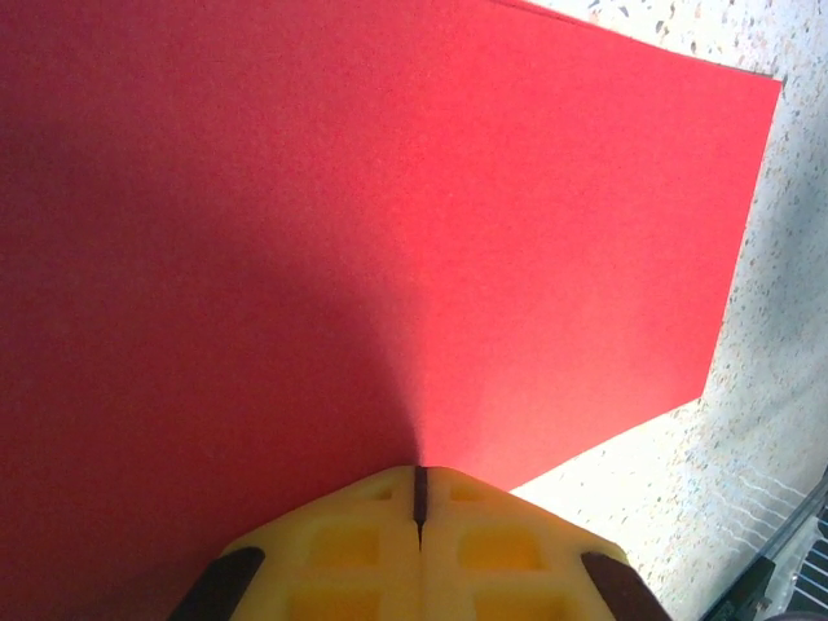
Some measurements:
| three-part gripper move to the red sheet located at (326, 242) | Left by 1.3 centimetres, up by 5.0 centimetres and back by 0.4 centimetres |
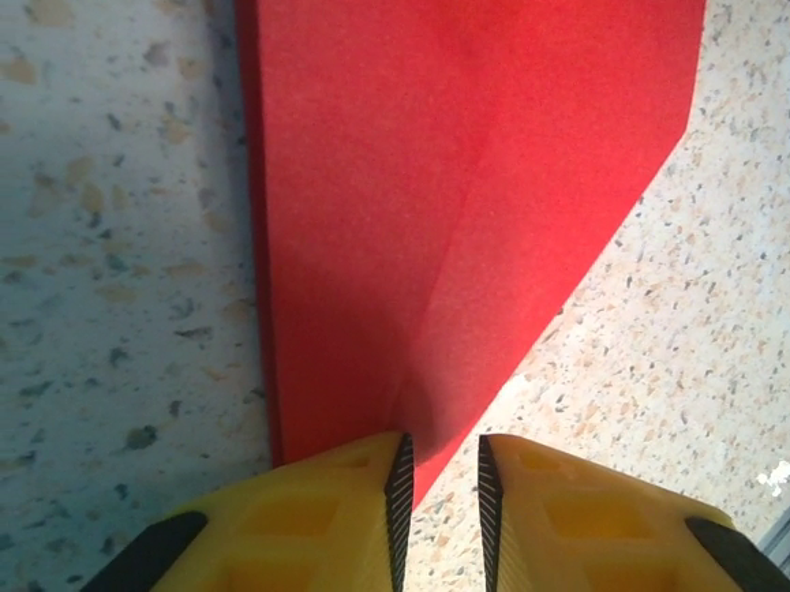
| three-part gripper move to the red paper located at (468, 104) | Right by 0.3 centimetres, up by 5.7 centimetres and forward by 1.7 centimetres |
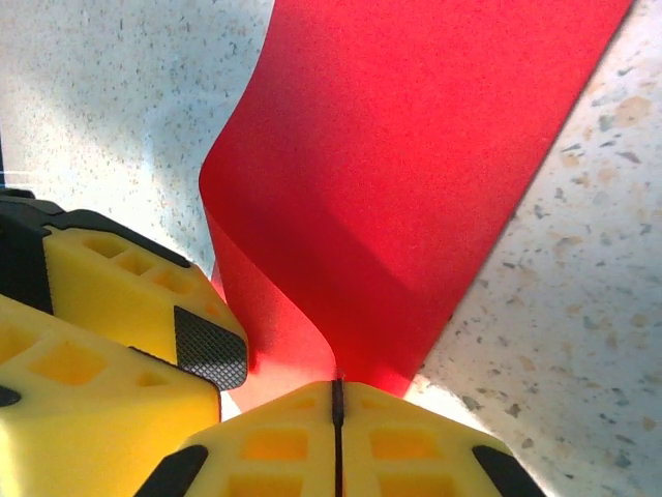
| three-part gripper move to the red sheet located at (387, 137) | Right by 1.2 centimetres, up by 5.4 centimetres and forward by 3.3 centimetres |
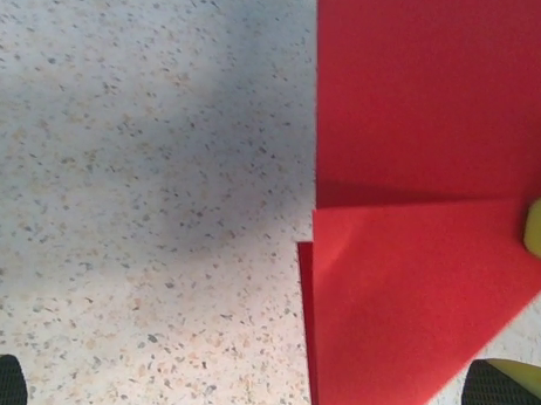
| three-part gripper move to the red sheet located at (464, 50) | Right by 7.6 centimetres, up by 5.2 centimetres and forward by 9.9 centimetres |
